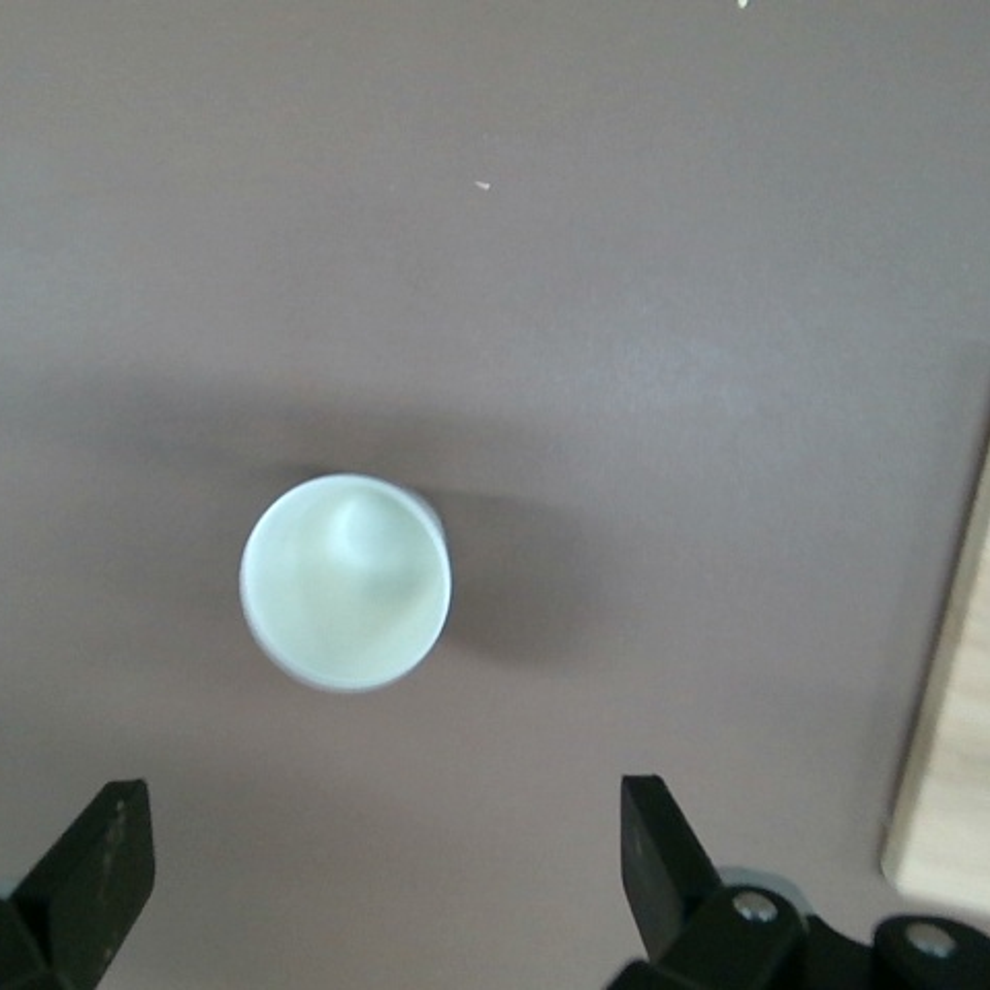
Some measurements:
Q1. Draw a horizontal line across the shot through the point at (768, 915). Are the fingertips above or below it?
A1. above

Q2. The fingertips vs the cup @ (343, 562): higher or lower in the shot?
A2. lower

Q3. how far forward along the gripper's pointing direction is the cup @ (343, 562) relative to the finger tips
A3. 19.1 cm

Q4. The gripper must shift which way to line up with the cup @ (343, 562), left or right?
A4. left

